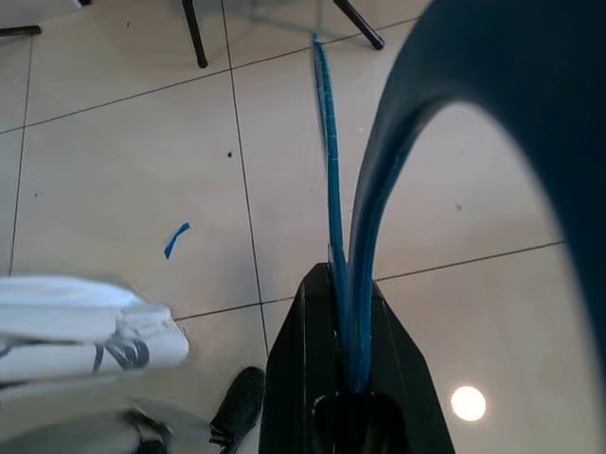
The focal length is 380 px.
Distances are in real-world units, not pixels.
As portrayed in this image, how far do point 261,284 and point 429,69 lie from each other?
2.338 ft

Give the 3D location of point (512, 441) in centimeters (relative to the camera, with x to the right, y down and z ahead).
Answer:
(32.5, 34.0, 59.3)

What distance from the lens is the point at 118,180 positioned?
0.887 m

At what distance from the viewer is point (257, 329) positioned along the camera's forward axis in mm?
722

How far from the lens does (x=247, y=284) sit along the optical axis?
753 millimetres

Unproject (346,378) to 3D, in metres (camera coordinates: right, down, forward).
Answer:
(0.007, 0.027, 0.067)

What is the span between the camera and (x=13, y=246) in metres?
0.887

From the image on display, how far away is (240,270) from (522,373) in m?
0.526

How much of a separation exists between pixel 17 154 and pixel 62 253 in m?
0.323

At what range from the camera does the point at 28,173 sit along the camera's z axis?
0.942 metres

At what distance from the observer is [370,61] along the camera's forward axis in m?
0.850

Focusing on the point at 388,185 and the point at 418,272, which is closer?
the point at 388,185

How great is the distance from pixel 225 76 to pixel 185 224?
14.87 inches

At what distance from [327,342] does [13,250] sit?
3.476 feet

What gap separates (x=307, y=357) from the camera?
0.068 m

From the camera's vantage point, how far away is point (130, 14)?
3.424 ft

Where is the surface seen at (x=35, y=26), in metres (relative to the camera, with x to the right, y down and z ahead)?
(-0.765, -0.561, 1.088)

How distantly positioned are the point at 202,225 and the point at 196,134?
224 mm

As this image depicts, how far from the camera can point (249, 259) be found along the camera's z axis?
0.769 meters

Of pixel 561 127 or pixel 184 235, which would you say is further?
pixel 184 235

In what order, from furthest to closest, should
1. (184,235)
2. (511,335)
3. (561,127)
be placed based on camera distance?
(184,235) → (511,335) → (561,127)

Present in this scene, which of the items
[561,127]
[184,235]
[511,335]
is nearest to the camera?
[561,127]

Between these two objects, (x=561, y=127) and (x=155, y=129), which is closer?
(x=561, y=127)
